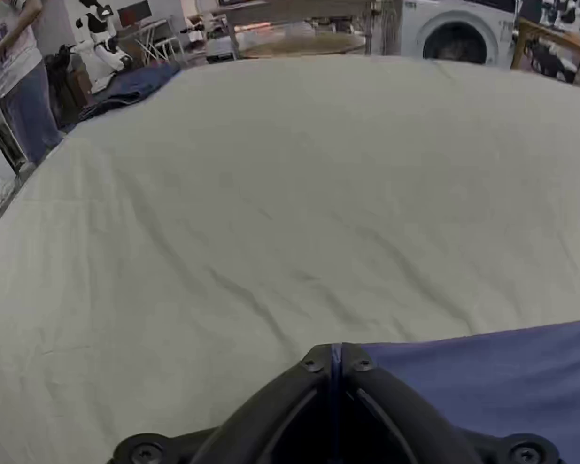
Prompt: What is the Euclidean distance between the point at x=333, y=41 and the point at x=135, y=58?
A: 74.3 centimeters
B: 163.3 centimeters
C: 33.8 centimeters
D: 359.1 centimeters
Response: D: 359.1 centimeters

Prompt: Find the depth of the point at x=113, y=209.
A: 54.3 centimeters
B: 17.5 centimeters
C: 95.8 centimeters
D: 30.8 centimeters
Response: D: 30.8 centimeters

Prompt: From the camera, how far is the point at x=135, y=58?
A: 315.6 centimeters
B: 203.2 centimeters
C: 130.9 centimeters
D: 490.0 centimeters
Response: A: 315.6 centimeters

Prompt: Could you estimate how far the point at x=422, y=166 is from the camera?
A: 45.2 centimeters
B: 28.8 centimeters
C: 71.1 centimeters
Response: B: 28.8 centimeters

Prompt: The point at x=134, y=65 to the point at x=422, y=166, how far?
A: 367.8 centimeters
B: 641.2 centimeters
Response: A: 367.8 centimeters

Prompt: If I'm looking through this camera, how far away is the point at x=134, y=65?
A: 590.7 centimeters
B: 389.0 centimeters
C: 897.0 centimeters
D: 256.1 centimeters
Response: D: 256.1 centimeters

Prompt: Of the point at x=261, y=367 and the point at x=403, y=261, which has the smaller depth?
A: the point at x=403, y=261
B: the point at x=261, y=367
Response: B: the point at x=261, y=367

